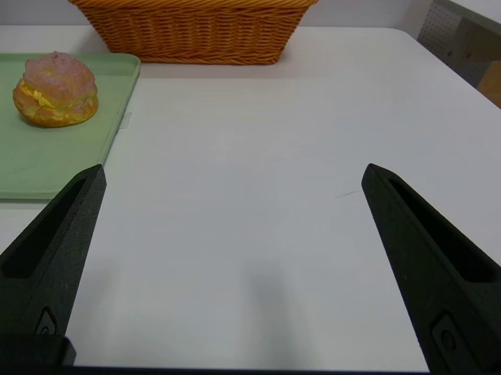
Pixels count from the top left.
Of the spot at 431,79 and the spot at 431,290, the spot at 431,79 is lower.
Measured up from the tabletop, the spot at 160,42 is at 2.9cm.
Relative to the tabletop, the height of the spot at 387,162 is 0.0cm.
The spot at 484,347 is 12.0cm above the tabletop.
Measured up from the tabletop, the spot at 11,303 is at 12.5cm.
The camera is 18.5cm above the tabletop.
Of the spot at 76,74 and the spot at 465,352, the spot at 465,352 is higher.
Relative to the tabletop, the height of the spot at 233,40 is 3.6cm.
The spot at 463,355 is 11.3cm above the tabletop.
